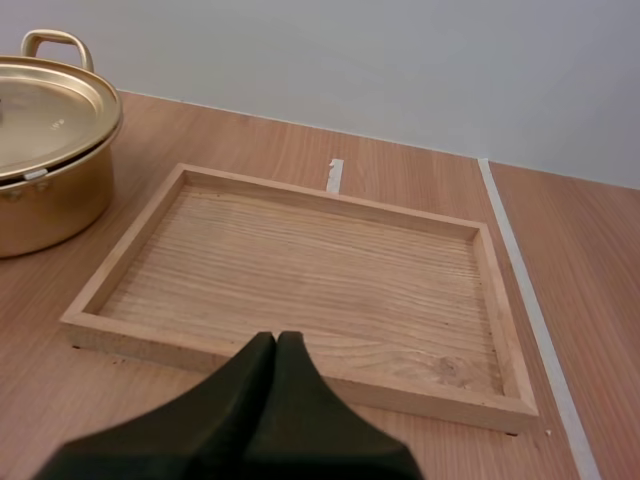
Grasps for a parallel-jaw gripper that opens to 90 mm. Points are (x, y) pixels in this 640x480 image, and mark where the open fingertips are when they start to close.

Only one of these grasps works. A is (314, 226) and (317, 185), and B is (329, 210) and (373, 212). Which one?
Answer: A

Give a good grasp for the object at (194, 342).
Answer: [[321, 225], [339, 191]]

